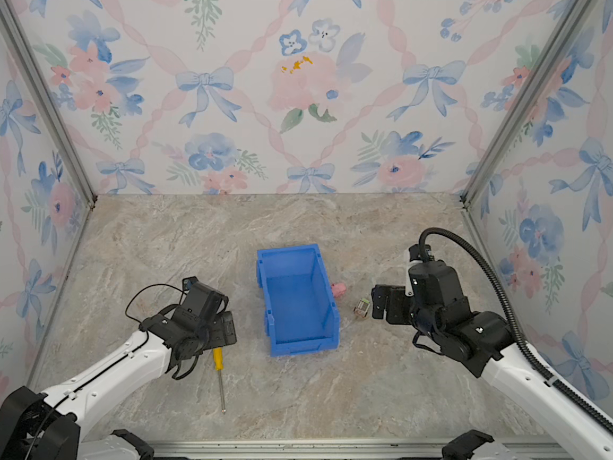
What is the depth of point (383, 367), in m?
0.90
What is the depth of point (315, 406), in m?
0.84
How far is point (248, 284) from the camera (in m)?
1.03
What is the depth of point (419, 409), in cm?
83.9
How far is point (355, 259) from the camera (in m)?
1.08
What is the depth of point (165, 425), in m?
0.82
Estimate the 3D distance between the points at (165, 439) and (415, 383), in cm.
54.7
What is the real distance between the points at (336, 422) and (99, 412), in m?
0.53
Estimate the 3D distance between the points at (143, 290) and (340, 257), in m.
0.57
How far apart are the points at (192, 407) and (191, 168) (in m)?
0.67
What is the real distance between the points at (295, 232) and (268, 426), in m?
0.53
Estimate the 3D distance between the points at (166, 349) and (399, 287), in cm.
42.2
